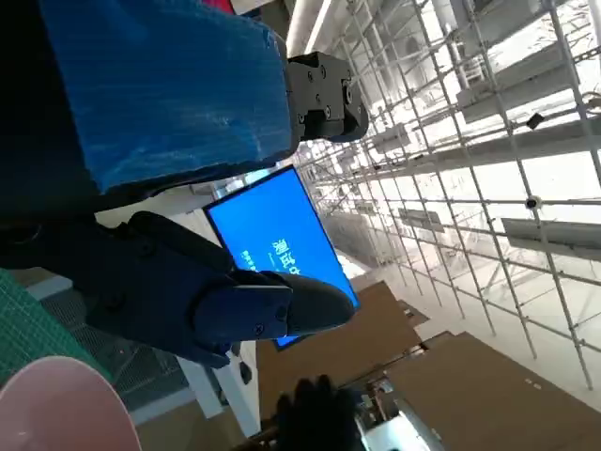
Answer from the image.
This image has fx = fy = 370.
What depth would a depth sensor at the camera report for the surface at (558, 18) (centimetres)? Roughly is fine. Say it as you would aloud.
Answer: Two hundred fifteen centimetres
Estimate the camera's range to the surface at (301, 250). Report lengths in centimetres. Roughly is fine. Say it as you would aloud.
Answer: One hundred thirty-two centimetres
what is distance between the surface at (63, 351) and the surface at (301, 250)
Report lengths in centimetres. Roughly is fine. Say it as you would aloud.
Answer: Ninety-one centimetres
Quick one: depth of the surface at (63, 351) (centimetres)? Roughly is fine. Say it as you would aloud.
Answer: Forty-seven centimetres
